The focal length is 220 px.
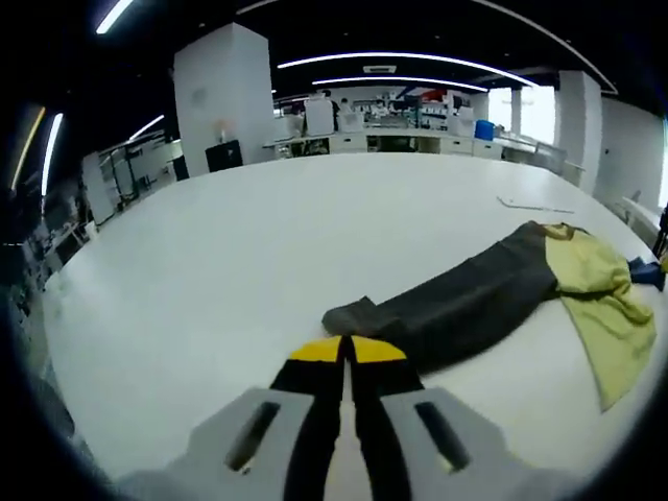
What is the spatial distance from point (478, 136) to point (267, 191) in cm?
248.0

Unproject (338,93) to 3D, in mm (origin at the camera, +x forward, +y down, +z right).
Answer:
(5037, -4236, -130)

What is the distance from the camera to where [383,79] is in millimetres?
4667

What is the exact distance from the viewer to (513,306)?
17.4 centimetres

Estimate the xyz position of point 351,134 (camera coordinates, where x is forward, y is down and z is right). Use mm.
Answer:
(2067, -1160, 81)

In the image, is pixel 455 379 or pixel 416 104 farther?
pixel 416 104

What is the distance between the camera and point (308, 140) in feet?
7.064

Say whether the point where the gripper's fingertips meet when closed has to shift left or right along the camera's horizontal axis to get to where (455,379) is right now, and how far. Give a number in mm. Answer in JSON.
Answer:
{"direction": "right", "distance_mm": 91}

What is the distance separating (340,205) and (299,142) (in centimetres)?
214.9

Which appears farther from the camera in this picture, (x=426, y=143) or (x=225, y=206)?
(x=426, y=143)

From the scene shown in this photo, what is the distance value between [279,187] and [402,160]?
481 millimetres

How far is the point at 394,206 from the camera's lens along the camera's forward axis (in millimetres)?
422

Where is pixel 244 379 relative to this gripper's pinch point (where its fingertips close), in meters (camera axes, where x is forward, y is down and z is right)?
(0.022, 0.061, -0.080)

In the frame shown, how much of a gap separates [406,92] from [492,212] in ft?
20.666

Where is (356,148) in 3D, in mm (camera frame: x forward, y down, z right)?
(2128, -1014, 135)

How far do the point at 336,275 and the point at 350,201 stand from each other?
24.3 cm

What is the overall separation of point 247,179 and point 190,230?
419 millimetres

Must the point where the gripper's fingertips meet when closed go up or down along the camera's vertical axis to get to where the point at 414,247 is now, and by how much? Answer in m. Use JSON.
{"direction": "up", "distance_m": 0.049}

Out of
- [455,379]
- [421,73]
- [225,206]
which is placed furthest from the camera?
[421,73]

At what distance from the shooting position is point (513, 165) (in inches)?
31.09

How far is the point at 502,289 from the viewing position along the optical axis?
0.198m

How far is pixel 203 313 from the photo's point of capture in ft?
0.690

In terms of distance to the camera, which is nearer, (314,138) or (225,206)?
(225,206)

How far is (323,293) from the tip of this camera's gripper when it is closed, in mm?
112

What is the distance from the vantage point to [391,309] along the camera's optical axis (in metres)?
0.200

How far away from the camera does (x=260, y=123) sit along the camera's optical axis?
7.852 ft

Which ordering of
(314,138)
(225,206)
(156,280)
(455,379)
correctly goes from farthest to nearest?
(314,138), (225,206), (156,280), (455,379)
